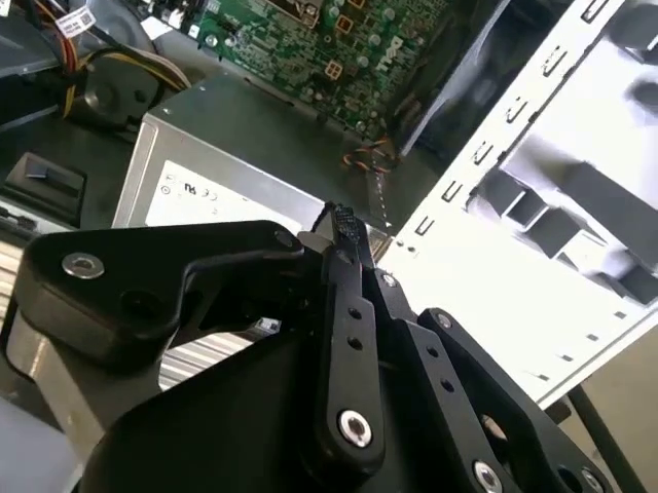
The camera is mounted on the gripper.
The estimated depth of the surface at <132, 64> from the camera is 0.325 meters.
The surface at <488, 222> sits 0.392 meters from the camera.
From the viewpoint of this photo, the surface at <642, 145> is 0.344 meters away.
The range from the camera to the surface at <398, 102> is 0.262 meters.
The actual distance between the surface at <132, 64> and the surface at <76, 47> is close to 0.041 meters.
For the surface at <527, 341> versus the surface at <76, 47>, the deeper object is the surface at <527, 341>.
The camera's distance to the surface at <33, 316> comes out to 0.066 meters.
